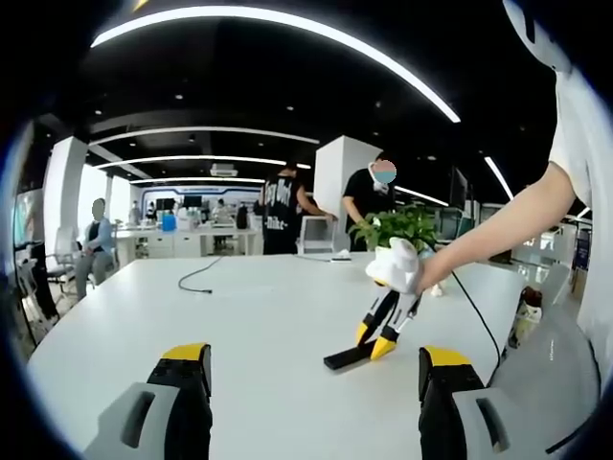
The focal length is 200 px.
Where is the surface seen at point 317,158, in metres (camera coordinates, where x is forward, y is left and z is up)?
(4.003, 0.006, 1.914)

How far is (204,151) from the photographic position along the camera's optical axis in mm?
3870

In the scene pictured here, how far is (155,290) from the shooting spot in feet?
1.548

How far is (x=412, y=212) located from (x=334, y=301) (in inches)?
20.58

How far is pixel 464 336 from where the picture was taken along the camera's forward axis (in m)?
0.340

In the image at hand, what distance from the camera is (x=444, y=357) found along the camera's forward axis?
3.06 inches

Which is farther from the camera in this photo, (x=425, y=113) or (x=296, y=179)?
(x=425, y=113)

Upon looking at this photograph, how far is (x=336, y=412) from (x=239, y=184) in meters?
5.584

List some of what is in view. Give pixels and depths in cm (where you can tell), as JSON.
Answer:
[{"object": "small bottle", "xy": [527, 311]}, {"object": "potted plant", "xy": [397, 230], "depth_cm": 76.6}, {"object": "black remote control", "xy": [346, 359], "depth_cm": 29.2}, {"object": "thin black cable", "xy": [198, 271]}, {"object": "white table", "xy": [249, 307], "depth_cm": 48.4}]

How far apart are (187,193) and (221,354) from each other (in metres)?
5.743

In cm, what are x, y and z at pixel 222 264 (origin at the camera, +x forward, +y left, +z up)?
(89.0, 45.7, -7.6)

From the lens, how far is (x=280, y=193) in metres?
1.444

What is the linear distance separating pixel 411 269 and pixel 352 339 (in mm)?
189

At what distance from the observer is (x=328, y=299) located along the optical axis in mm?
574

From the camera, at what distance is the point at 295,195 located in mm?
1477

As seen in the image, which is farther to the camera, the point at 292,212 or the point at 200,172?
the point at 200,172

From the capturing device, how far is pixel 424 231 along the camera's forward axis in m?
0.744
